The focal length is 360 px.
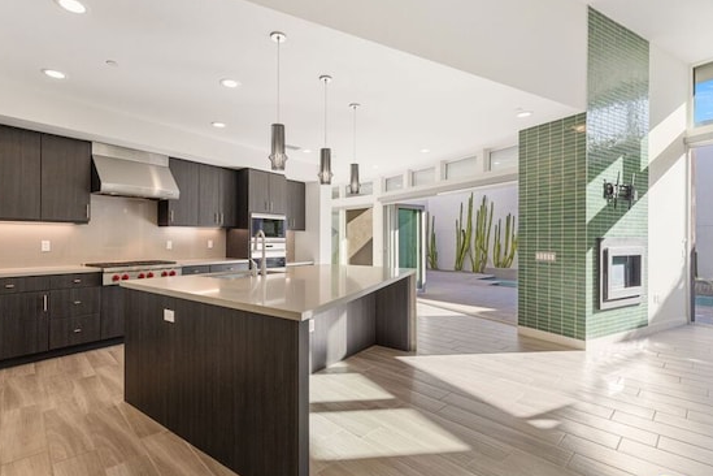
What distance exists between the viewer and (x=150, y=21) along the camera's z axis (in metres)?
2.39

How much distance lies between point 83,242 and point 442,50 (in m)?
4.42

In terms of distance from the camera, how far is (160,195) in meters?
4.52

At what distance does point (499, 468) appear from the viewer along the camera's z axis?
1.88m

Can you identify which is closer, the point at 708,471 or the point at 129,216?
the point at 708,471

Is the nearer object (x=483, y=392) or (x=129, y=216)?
(x=483, y=392)

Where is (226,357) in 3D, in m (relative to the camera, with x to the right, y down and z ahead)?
(-0.68, 0.62, 1.84)

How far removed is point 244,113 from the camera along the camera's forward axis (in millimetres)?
4108

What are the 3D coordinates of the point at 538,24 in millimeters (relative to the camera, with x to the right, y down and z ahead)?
(1691, -2001, 3555)

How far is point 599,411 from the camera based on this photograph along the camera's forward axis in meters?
2.56

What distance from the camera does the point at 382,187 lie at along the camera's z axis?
7896 mm

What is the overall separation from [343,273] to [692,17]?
15.6 ft

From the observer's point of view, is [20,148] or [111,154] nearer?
[20,148]

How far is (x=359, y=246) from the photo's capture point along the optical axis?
913 cm

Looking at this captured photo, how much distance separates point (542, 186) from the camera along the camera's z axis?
4426 millimetres

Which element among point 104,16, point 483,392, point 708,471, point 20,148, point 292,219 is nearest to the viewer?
point 708,471

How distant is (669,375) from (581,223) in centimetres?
158

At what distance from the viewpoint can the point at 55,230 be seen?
3.98m

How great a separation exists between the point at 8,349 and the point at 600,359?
18.6ft

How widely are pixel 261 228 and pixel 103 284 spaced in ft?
7.81

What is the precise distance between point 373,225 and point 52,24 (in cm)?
630

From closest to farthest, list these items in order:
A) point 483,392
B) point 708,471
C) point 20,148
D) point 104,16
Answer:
1. point 708,471
2. point 104,16
3. point 483,392
4. point 20,148

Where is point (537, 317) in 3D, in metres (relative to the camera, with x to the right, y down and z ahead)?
(2.14, 0.96, 4.47)
